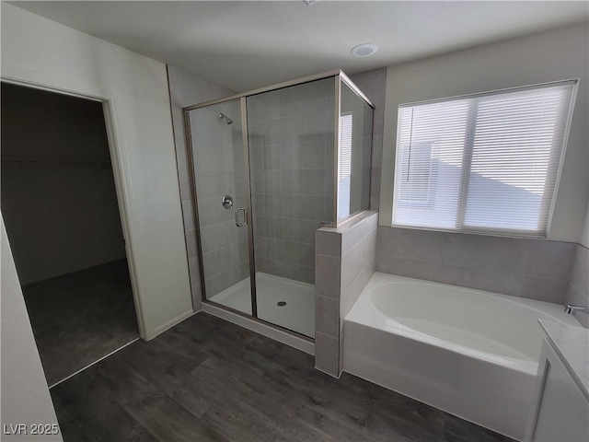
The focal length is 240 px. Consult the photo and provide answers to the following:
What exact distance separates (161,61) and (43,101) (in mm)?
1926

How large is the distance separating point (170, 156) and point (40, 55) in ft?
3.20

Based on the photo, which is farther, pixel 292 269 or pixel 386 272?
pixel 292 269

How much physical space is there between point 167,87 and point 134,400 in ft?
8.28

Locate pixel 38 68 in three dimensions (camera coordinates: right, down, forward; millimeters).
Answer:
(-1580, -939, 1469)

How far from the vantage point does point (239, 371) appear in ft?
6.14

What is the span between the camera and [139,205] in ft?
6.72

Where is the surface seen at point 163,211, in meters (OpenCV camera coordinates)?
(-1.24, -0.09, 2.25)

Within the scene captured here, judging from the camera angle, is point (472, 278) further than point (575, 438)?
Yes

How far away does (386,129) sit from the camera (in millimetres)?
2295

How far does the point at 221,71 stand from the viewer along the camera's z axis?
2320 mm

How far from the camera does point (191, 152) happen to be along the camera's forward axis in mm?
2469

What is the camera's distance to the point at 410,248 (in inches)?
93.3

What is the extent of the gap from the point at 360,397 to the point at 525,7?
2.65 metres

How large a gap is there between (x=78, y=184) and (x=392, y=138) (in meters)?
4.78

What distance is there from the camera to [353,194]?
2107 millimetres

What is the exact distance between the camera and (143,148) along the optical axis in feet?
6.71

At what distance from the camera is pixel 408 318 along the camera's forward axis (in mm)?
2303

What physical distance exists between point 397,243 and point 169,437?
2.31m

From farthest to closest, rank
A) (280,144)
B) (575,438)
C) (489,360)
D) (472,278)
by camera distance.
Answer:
(280,144) > (472,278) > (489,360) > (575,438)

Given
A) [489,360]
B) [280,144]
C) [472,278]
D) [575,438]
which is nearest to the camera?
[575,438]

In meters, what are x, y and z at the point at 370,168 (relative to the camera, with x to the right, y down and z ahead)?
(0.77, -0.53, 2.42)
